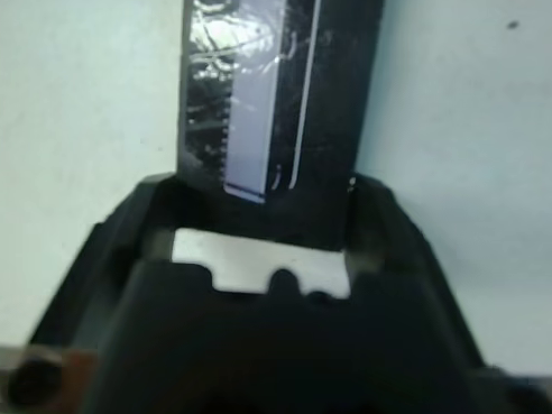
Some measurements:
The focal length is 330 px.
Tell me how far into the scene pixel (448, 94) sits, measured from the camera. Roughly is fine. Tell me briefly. Along the camera's viewing axis, pixel (448, 94) is 115 millimeters out.
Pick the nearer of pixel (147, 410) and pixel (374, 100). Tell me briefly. Of pixel (147, 410) and pixel (374, 100), the camera is closer to pixel (147, 410).
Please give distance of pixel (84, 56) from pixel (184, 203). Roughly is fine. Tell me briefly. A string stretched from pixel (84, 56) to pixel (184, 203) would measure 73 millimeters.
